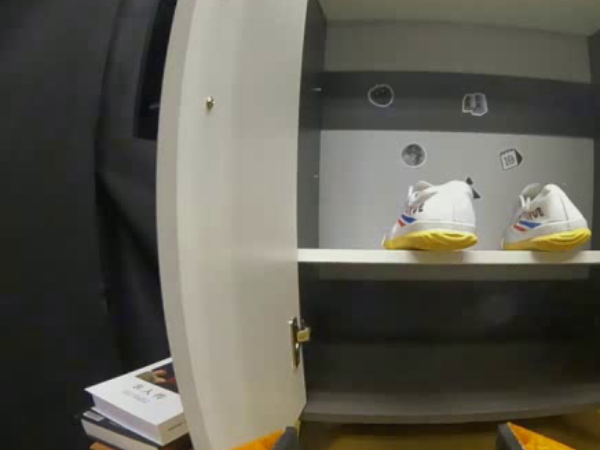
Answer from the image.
Farther one, the spot at pixel (376, 379) or the spot at pixel (545, 253)?
the spot at pixel (376, 379)
What's the range from the camera to the spot at pixel (130, 255)? Roughly is fine.
95 cm
does the camera sit more than 99 cm from the spot at pixel (377, 359)
Reply YES or NO.
NO
Estimate depth: the spot at pixel (438, 442). Roughly is fine.
53 cm
which of the spot at pixel (88, 322) and the spot at pixel (516, 369) does the camera see from farther away
the spot at pixel (88, 322)
need distance the spot at pixel (130, 255) to the spot at pixel (516, 369)
Roughly is fine.
82 cm
